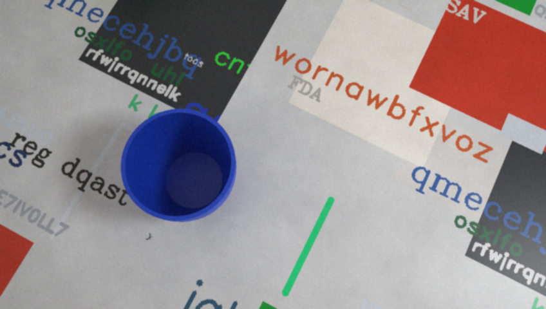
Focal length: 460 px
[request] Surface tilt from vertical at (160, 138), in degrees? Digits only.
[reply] 10
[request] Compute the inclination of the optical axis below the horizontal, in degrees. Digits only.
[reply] 77
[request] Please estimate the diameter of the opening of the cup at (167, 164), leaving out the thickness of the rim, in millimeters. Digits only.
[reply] 65
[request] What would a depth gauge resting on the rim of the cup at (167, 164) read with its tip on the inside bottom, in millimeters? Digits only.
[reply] 59
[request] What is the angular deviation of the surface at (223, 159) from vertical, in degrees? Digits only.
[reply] 18
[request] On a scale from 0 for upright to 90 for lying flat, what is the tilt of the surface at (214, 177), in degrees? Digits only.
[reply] 90
